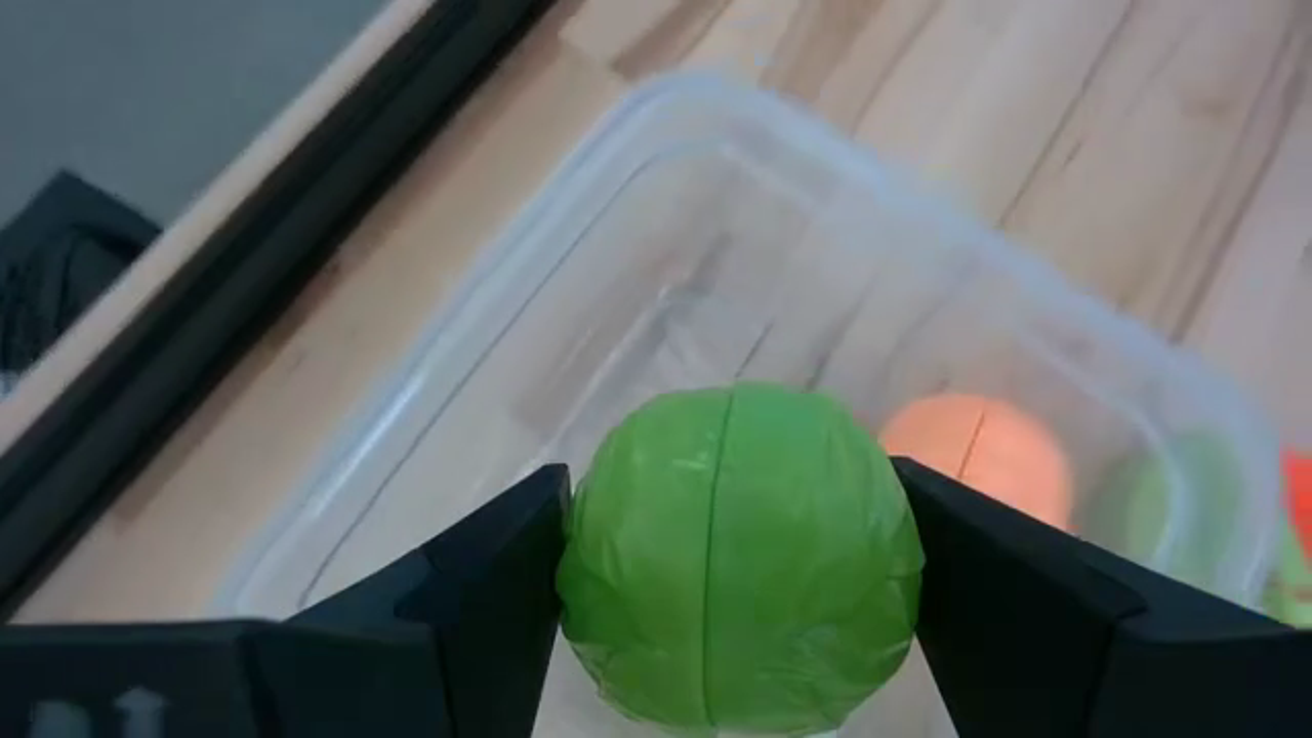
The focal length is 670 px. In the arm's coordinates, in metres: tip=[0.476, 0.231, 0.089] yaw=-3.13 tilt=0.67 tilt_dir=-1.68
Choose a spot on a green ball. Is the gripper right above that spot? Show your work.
Green ball: at (732, 552)
Going straight down, the gripper lands at: (723, 491)
Error right in the picture: about -0.004 m
Error up in the picture: about -0.012 m
Picture right, in the arm's axes = (cos(yaw), sin(yaw)) = (cos(-3.13), sin(-3.13)) = (-1.000, -0.012)
Picture up, in the arm's axes = (-sin(yaw), cos(yaw)) = (0.012, -1.000)
Move = error right * picture right + error up * picture up = -0.004 * (-1.000, -0.012) + (-0.012) * (0.012, -1.000) = (0.004, 0.012) m
Goal = tip + move = (0.476, 0.231) + (0.004, 0.012) = (0.480, 0.243) m
Length of the move = sqrt(0.004^2 + 0.012^2) = 0.013 m
Lined up (within 0.02 m)? 0.013 < 0.02, so yes
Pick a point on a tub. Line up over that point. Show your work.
Tub: at (513, 390)
Going straight down, the gripper lands at: (723, 491)
Error right in the picture: about -0.048 m
Error up in the picture: about 0.042 m
Picture right, in the arm's axes = (cos(yaw), sin(yaw)) = (cos(-3.13), sin(-3.13)) = (-1.000, -0.012)
Picture up, in the arm's axes = (-sin(yaw), cos(yaw)) = (0.012, -1.000)
Move = error right * picture right + error up * picture up = -0.048 * (-1.000, -0.012) + 0.042 * (0.012, -1.000) = (0.049, -0.041) m
Goal = tip + move = (0.476, 0.231) + (0.049, -0.041) = (0.525, 0.190) m
Length of the move = sqrt(0.049^2 + (-0.041)^2) = 0.064 m
Lined up before the move (within 0.02 m)? 0.064 >= 0.02, so no
